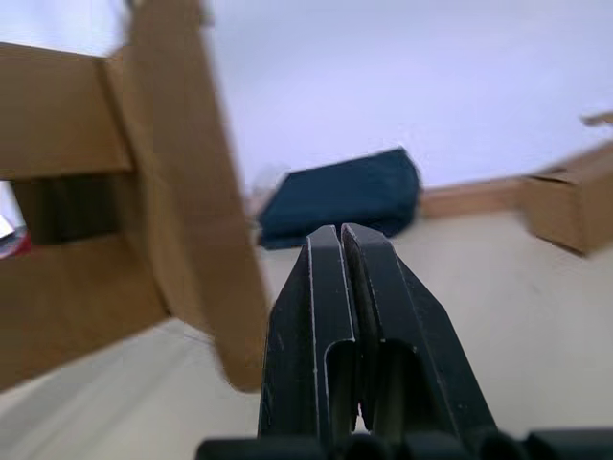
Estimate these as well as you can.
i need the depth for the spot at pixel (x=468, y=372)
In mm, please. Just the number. 60
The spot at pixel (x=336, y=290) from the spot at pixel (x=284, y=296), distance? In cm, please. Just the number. 1.0
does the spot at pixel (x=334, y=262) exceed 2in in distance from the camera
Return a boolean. true
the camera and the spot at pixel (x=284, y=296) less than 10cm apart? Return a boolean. true
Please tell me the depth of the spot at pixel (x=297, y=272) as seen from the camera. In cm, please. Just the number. 7.5
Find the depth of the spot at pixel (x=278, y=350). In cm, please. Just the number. 6.0
